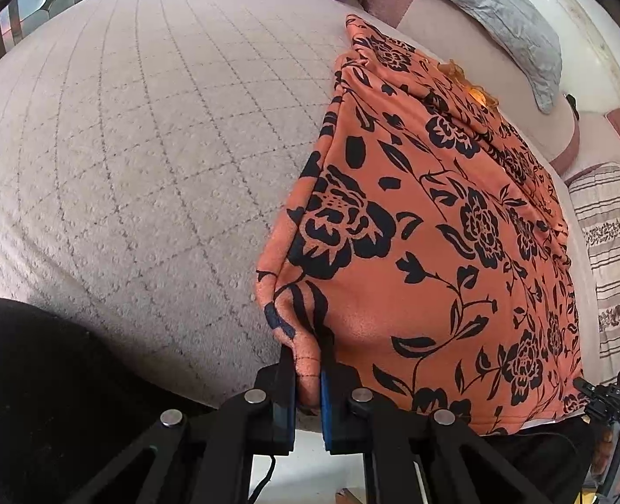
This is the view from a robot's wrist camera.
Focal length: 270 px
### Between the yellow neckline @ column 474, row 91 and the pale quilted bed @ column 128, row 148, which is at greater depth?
yellow neckline

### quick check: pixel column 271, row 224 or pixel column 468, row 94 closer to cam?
pixel column 271, row 224

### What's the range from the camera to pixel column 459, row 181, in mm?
204

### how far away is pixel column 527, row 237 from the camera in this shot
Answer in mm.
240

